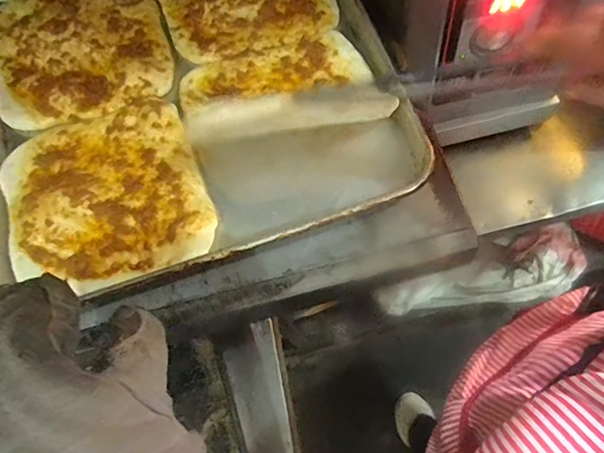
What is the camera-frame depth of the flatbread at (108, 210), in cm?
41.9
